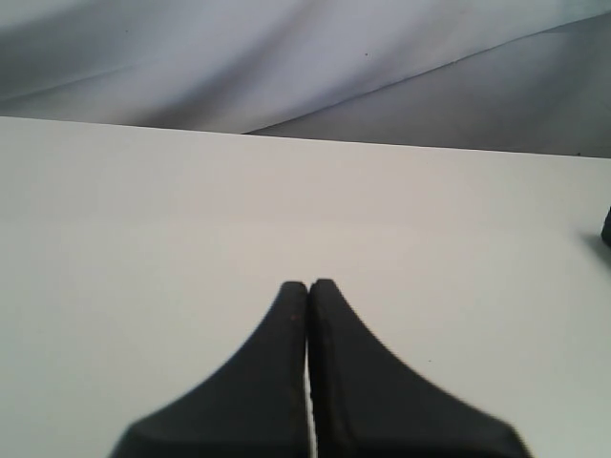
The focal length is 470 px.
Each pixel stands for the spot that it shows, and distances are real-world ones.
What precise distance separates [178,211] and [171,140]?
0.575 feet

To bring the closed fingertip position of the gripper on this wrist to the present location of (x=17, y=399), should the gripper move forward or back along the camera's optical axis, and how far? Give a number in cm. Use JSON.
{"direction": "forward", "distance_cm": 18.1}

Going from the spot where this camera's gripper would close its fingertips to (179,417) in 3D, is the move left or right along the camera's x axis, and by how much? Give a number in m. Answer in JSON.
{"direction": "left", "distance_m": 0.017}

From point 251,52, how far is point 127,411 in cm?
72.3

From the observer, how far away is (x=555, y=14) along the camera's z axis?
88.4 cm

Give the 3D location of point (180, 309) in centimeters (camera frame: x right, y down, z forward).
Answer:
(-9.9, 8.2, 37.8)

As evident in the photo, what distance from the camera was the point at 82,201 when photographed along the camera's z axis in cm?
49.3

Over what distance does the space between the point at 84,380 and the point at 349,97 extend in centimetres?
74.7

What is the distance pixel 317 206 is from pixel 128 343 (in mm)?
253

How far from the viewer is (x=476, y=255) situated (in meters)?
0.47

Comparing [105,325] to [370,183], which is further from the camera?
[370,183]

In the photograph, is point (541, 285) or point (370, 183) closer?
point (541, 285)

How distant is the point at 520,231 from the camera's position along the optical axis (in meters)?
0.52

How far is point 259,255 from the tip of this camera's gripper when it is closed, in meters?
0.33

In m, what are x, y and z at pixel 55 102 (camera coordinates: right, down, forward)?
(-0.480, -0.204, 0.919)

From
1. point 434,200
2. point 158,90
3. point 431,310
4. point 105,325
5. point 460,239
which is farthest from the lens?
point 158,90

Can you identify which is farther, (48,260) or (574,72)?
(574,72)

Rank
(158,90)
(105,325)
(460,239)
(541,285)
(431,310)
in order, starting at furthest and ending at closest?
(158,90)
(460,239)
(541,285)
(431,310)
(105,325)

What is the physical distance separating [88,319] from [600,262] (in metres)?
0.48

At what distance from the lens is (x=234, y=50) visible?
2.903 ft

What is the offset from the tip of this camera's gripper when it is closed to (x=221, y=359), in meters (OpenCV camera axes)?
(-0.061, 0.077, 0.221)

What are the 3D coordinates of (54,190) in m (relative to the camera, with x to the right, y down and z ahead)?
(-0.265, -0.019, 0.505)

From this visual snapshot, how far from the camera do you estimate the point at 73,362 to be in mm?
328

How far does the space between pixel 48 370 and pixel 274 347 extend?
303 mm

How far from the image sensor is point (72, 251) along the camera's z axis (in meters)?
0.43

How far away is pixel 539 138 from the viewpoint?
99.9 centimetres

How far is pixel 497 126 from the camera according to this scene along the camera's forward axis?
0.98 metres
